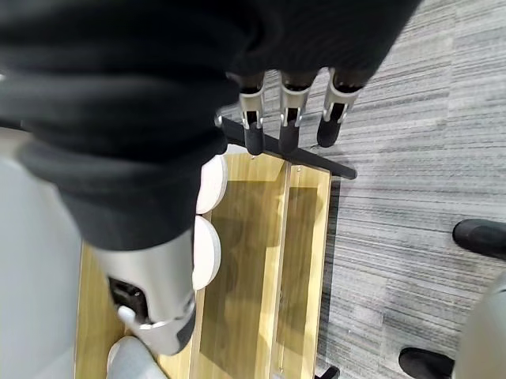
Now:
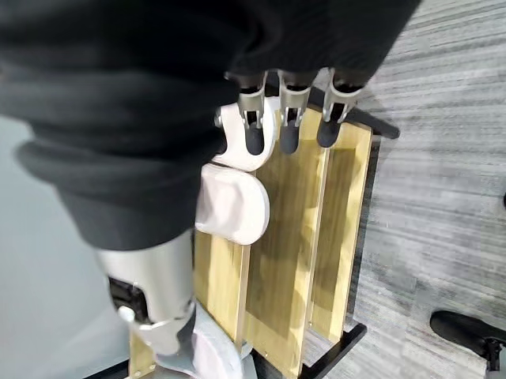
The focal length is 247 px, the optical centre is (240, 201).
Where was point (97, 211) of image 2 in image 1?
on the gripper
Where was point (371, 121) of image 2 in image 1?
[329, 164]
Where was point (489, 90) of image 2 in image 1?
[430, 137]
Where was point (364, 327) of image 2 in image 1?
[337, 369]
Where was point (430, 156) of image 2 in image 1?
[384, 195]
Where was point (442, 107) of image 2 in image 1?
[391, 152]
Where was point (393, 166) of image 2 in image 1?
[353, 204]
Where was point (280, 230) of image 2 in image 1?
[245, 269]
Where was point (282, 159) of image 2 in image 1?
[246, 198]
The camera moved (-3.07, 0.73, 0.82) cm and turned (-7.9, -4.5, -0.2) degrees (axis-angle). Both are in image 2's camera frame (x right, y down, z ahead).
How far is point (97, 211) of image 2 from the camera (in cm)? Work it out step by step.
Match in image 1: it moves with the camera, so can't triangulate
Depth ≈ 5.0 cm
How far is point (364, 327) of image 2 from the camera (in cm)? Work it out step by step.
Match in image 1: (337, 369)
Lens distortion: small
Without the rotation = (337, 369) rotated by (7.9, 4.5, 0.2) degrees = (351, 328)
Parallax in x = 351 - 364 = -13 px
Pixels from centre = 351 - 240 = 111 px
Depth = (focal length × move right - pixels from centre × move ahead) / parallax = (247 × (-3.07) - 111 × 0.82) / (-13) = (-758.29 - 91.02) / (-13) = -849.31 / (-13) = 65.3 cm
